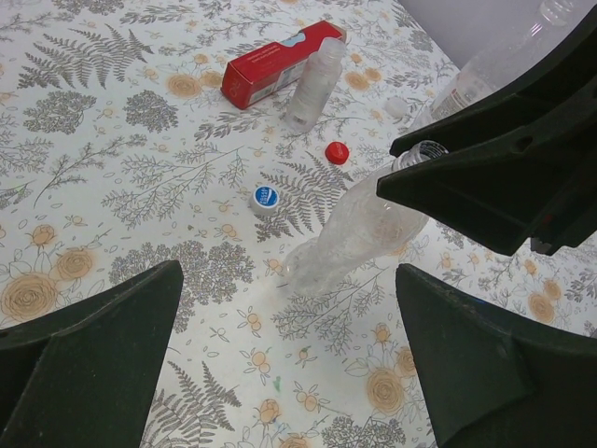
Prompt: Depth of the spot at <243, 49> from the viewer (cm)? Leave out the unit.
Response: 51.2

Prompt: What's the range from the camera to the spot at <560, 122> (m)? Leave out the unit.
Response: 0.144

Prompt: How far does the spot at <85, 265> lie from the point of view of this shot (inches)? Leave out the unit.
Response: 12.6

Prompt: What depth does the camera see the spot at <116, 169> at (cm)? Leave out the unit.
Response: 37.1

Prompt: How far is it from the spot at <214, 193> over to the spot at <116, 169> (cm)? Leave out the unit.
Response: 10.1

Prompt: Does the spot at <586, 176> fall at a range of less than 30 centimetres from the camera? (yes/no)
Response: Yes.

